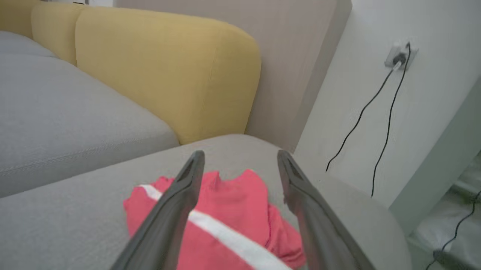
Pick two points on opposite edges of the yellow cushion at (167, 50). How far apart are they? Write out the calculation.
Physical size ≈ 35.3 cm
Edge pixels: (159, 117), (172, 14)
Size in the image = √((172 − 159)² + (117 − 14)²) = 104 px
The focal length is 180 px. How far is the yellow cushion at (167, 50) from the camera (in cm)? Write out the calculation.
Depth = focal length × physical size ÷ size in the image = 180 × 35.3 ÷ 104 = 61.1 cm
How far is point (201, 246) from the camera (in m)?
0.213
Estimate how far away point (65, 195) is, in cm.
23.9
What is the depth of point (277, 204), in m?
0.330
